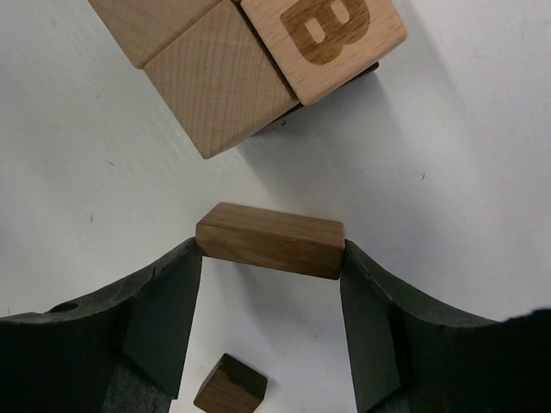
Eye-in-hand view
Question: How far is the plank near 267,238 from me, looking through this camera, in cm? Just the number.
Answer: 13.4

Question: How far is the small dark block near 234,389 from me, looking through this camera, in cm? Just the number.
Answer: 17.9

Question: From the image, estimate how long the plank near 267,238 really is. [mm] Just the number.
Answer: 59

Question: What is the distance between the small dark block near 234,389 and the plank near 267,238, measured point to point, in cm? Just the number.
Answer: 9.8

